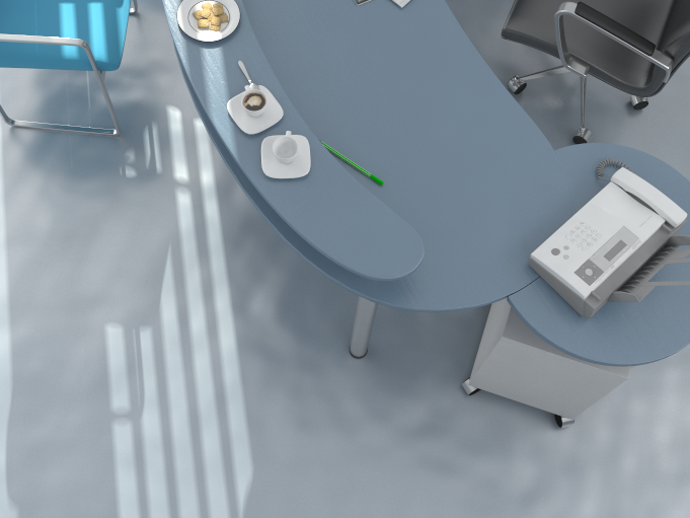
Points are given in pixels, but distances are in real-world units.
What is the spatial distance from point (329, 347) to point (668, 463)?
1.17m

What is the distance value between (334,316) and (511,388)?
0.64 m

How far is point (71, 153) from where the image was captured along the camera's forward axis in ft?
10.5

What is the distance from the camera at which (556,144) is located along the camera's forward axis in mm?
3289

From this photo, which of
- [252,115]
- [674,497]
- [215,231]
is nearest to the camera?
[252,115]

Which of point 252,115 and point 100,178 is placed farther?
point 100,178

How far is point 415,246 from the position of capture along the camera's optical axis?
2.14 m

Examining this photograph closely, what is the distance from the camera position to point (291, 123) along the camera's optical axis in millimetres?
2244

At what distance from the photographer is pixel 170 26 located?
2.33 meters

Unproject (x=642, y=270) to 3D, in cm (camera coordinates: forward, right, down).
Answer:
(226, 76, 3)

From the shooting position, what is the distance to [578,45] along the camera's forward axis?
9.61ft

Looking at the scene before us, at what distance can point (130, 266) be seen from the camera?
304cm

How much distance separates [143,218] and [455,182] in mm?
1236

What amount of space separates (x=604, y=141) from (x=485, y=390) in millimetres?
1090

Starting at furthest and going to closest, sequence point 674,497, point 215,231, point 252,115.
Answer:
point 215,231, point 674,497, point 252,115

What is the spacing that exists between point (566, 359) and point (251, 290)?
3.72 feet

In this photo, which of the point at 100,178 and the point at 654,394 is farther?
the point at 100,178

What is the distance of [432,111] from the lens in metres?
2.44

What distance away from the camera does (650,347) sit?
222 cm

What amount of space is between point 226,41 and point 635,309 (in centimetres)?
125

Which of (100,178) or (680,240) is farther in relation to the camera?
(100,178)

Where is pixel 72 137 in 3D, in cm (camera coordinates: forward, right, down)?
(321, -96, -43)

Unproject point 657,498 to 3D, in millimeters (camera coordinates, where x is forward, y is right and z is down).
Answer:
(2826, 999, 766)
